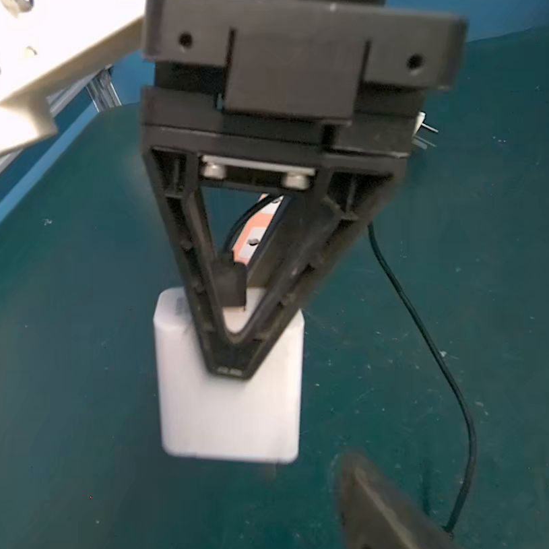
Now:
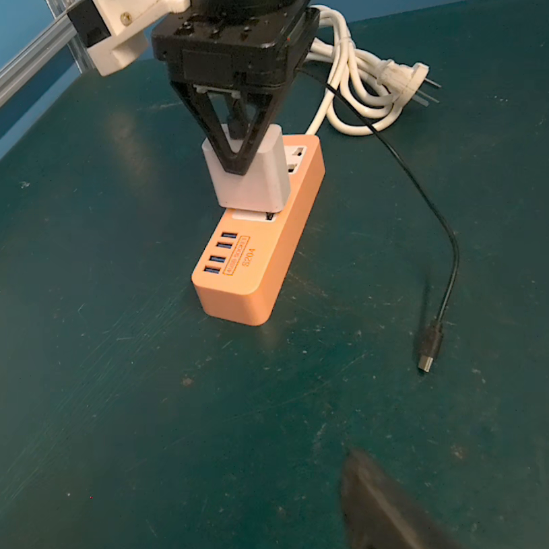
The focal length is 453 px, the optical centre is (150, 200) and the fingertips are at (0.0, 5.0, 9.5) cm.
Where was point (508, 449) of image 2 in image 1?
[511, 478]
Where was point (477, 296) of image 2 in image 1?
[479, 331]
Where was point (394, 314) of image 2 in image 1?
[401, 348]
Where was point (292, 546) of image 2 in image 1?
out of view
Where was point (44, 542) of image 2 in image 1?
out of view
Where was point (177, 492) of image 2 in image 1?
[200, 519]
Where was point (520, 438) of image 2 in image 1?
[521, 468]
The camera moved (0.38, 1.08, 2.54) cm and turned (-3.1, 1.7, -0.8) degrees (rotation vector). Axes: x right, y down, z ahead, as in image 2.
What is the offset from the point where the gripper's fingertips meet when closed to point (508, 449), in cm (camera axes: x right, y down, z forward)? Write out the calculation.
In image 1: (511, 478)
Lens distortion: small
Without the rotation = (511, 478) rotated by (3.1, -1.7, 0.8) degrees = (476, 444)
Shift in x = 476 − 508 = -32 px
Pixels from centre = 476 − 150 = 326 px
Depth = (focal length × move right − pixels from centre × move ahead) / shift = (453 × 0.38 − 326 × 2.54) / (-32) = (172.14 − 828.04) / (-32) = -655.9 / (-32) = 20.5 cm
Right of the camera ≈ 16.3 cm
Down from the camera ≈ 10.5 cm
Offset = (right, down, depth) − fingertips = (16.3, 10.5, 20.5) − (0.0, 5.0, 9.5) = (16.3, 5.5, 11.0) cm
If I closed now, would that point be between the fingertips? no
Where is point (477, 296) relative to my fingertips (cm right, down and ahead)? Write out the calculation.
In image 1: (479, 331)
Lens distortion: small
Without the rotation = (479, 331) rotated by (3.1, -1.7, 0.8) degrees = (453, 307)
Shift in x = 453 − 477 = -24 px
Pixels from centre = 453 − 150 = 303 px
Depth = (focal length × move right − pixels from centre × move ahead) / shift = (453 × 0.38 − 303 × 2.54) / (-24) = (172.14 − 769.62) / (-24) = -597.48 / (-24) = 24.9 cm
Right of the camera ≈ 18.0 cm
Down from the camera ≈ 4.9 cm
Offset = (right, down, depth) − fingertips = (18.0, 4.9, 24.9) − (0.0, 5.0, 9.5) = (18.0, -0.1, 15.4) cm
If I closed now, would that point be between the fingertips? no
